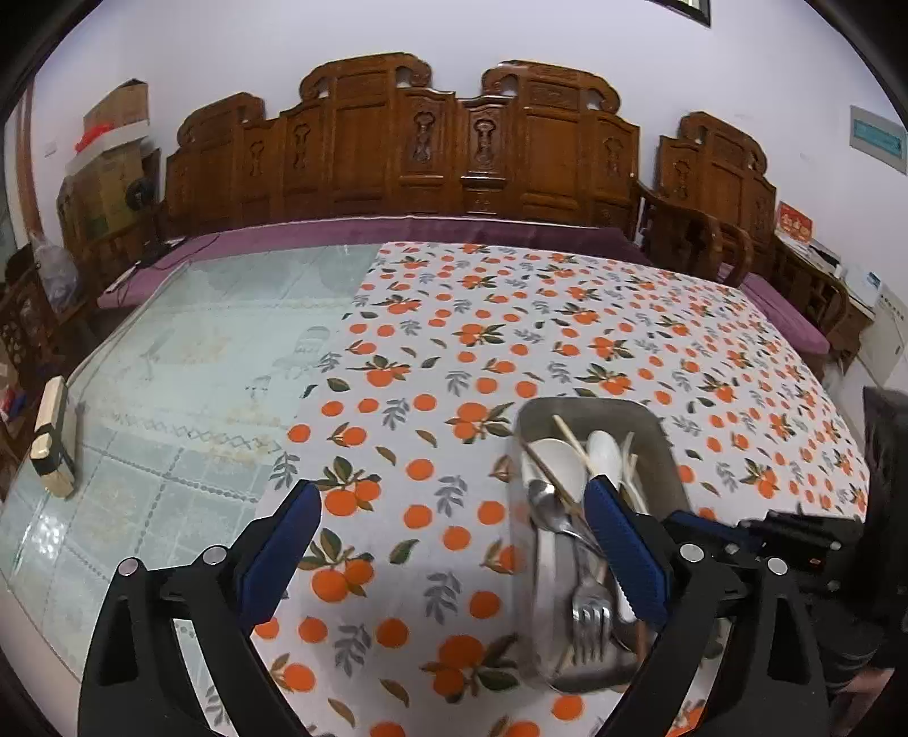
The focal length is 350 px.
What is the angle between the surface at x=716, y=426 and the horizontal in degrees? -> 0 deg.
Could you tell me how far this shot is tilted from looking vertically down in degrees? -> 49 deg.
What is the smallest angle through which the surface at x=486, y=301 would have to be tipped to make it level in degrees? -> 1 deg.
